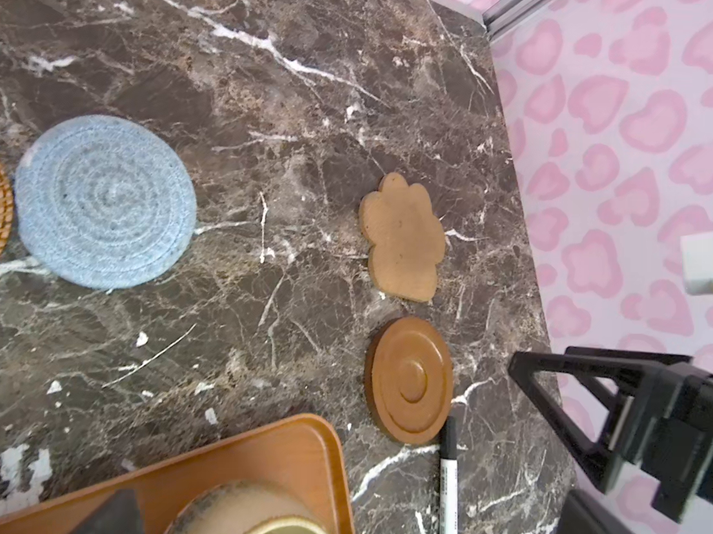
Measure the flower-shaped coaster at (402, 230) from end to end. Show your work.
Physical span ≈ 12.5 cm
Opposite edges: (391, 173), (416, 301)
Span in the image = sqrt((416 - 391)^2 + (301 - 173)^2) = 130 px
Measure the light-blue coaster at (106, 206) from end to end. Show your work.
Physical span ≈ 10.7 cm
Opposite edges: (97, 115), (113, 288)
Span in the image = sqrt((113 - 97)^2 + (288 - 115)^2) = 174 px
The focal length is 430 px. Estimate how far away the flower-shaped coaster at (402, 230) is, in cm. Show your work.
Distance = focal length * physical span / span in the image = 430 * 12.5 / 130 = 41.3 cm
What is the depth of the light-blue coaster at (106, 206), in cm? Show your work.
Distance = focal length * physical span / span in the image = 430 * 10.7 / 174 = 26.4 cm
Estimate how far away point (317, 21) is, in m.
0.43
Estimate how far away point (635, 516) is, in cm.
59.8
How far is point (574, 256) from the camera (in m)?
0.64
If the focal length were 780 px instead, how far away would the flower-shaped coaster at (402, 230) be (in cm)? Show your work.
Distance = focal length * physical span / span in the image = 780 * 12.5 / 130 = 75.0 cm
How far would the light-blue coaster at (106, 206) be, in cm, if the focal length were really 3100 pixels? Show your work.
Distance = focal length * physical span / span in the image = 3100 * 10.7 / 174 = 190.6 cm
